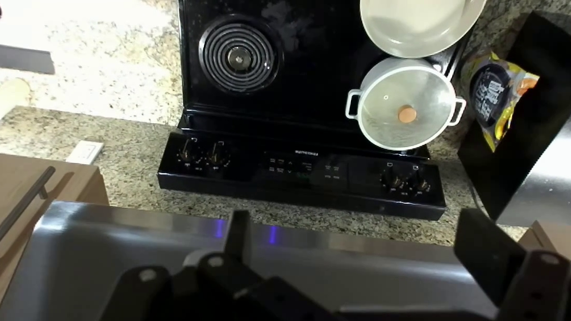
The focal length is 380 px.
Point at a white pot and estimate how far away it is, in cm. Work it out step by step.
Location: (401, 66)
Edge pixels: (371, 69), (434, 138)
Size in pixels = √((434 - 371)² + (138 - 69)²) = 93 px
Real size ≈ 24.8 cm
Distance = focal length × real size / size in pixels = 380 × 24.8 / 93 = 101.3 cm
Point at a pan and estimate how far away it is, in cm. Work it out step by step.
Location: (417, 23)
Edge pixels: (365, 29), (469, 29)
Size in pixels = 469 - 365 = 104 px
Real size ≈ 24.3 cm
Distance = focal length × real size / size in pixels = 380 × 24.3 / 104 = 88.8 cm
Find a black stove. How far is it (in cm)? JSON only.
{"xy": [314, 88], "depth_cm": 108.4}
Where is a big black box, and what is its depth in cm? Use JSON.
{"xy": [527, 135], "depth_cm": 93.0}
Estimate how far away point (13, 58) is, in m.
1.178
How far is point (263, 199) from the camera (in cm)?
100.5
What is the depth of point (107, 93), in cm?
117.4
